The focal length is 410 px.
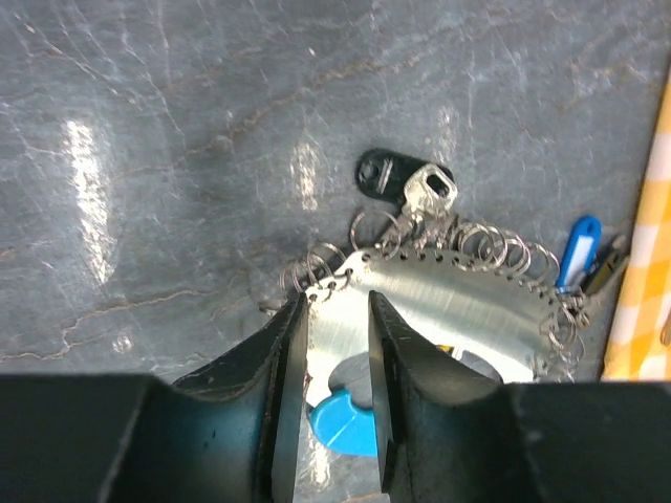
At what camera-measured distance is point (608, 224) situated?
240 mm

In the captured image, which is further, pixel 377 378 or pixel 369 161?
pixel 369 161

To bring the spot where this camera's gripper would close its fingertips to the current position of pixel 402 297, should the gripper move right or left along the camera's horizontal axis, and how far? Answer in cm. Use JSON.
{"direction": "right", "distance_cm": 3.1}

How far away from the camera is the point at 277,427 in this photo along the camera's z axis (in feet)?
0.260

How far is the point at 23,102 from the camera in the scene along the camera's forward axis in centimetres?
13.0

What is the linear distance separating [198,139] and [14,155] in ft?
0.191

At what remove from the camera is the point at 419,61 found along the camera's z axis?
17.1 centimetres

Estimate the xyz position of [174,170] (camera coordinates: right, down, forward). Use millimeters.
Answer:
(-62, -31, 151)

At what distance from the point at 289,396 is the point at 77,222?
106 millimetres

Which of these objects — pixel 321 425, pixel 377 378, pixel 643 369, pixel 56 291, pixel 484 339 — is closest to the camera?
pixel 377 378

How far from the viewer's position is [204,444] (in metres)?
0.049

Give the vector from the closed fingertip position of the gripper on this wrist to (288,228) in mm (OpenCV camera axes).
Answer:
(-21, -29, 24)

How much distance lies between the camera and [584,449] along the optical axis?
30mm

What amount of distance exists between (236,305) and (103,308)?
0.165 ft

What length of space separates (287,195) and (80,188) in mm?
74

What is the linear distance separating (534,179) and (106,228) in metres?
0.197

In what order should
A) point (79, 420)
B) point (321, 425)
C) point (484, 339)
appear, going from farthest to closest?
point (484, 339), point (321, 425), point (79, 420)

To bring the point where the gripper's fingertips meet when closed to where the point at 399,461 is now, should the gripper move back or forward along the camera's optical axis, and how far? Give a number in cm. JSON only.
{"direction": "back", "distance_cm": 7.7}

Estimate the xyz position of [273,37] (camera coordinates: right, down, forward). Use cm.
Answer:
(-2.5, -7.9, 14.9)

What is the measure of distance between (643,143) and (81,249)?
28.4 cm

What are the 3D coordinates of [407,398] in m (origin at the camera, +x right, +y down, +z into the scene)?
(0.011, 0.024, 0.067)

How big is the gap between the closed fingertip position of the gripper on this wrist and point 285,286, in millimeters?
39

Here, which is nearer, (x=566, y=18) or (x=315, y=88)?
(x=315, y=88)

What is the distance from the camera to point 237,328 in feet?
0.586

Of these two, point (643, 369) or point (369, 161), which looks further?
point (643, 369)

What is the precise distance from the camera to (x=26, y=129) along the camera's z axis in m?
0.133

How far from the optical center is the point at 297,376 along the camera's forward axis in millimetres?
110
